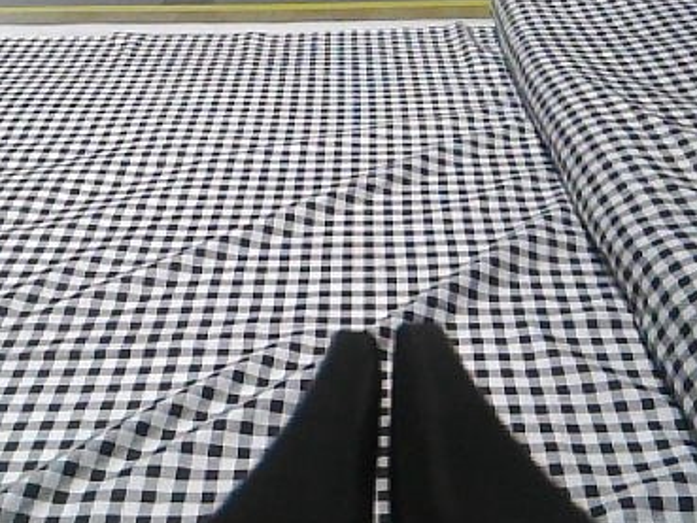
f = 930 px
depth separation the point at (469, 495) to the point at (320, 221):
0.910 m
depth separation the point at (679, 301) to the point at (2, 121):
0.480 m
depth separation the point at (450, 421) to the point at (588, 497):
0.583 m
